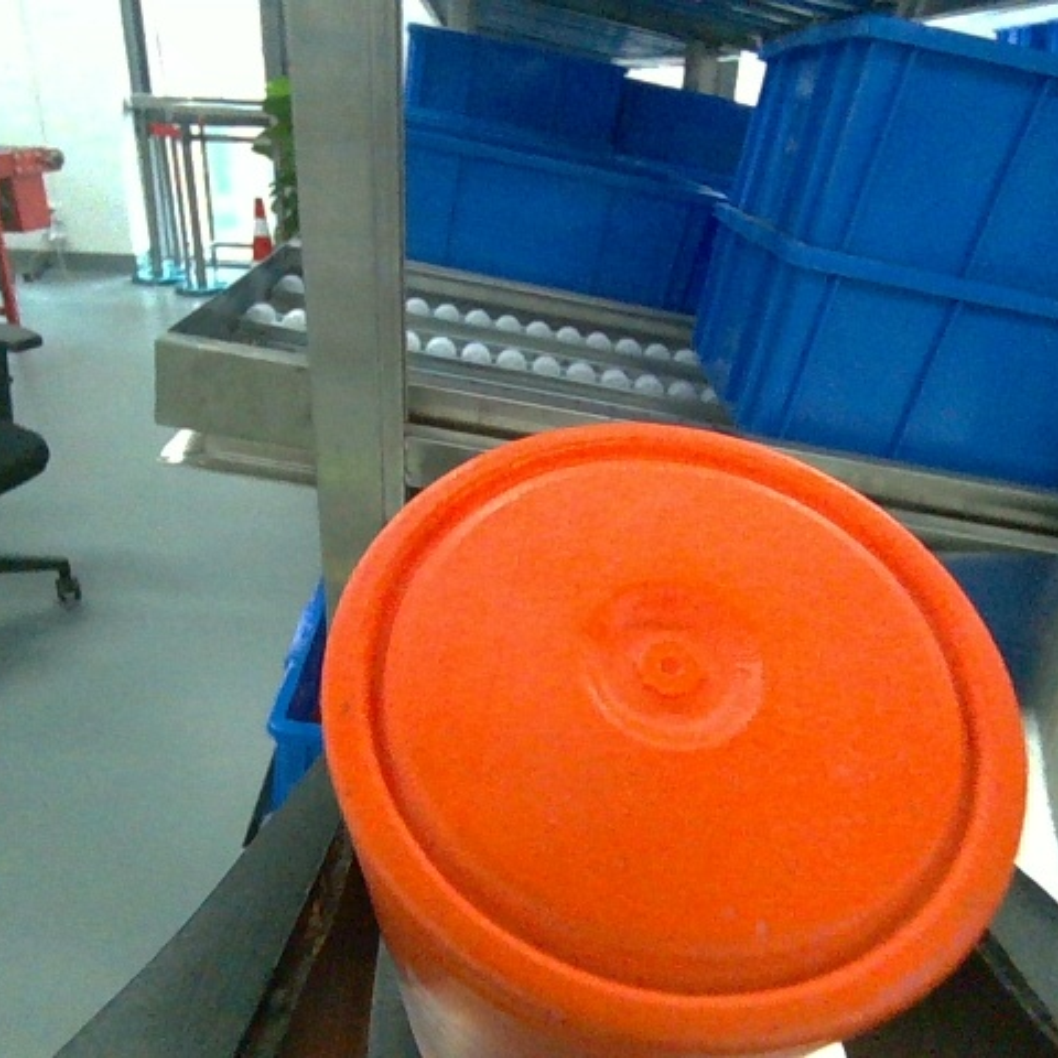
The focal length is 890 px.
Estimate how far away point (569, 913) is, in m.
0.060
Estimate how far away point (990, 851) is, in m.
0.062
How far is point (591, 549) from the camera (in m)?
0.067
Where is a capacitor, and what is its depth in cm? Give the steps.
Pixel: (673, 728)
Opposite edges: (325, 740), (1021, 740)
Apparent size = 1021 - 325 = 696 px
Actual size ≈ 5.1 cm
Depth = focal length · actual size / apparent size = 890 · 5.1 / 696 = 6.5 cm
